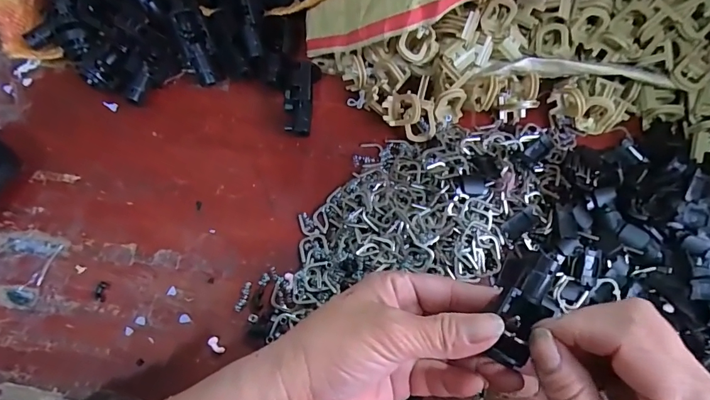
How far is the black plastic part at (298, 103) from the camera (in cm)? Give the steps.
Edge pixels: (299, 61), (299, 135)
Real size ≈ 5.2 cm
Apparent size = 135 - 61 = 74 px
Focal length ≈ 430 px
Depth = focal length · real size / apparent size = 430 · 5.2 / 74 = 30.2 cm
